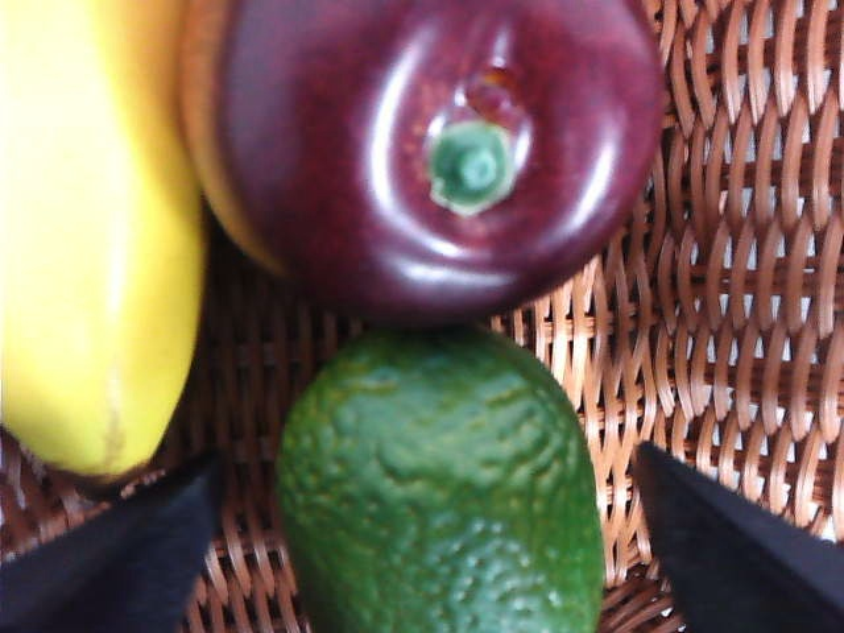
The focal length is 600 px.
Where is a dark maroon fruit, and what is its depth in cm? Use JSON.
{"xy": [435, 147], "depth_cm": 7.8}
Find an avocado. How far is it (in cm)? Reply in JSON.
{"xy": [443, 488], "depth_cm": 8.8}
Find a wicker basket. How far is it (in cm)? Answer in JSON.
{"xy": [739, 264], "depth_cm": 13.1}
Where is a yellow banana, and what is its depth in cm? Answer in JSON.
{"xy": [94, 224], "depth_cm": 8.9}
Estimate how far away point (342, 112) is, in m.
0.07
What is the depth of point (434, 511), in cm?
8.8
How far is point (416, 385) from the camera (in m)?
0.09
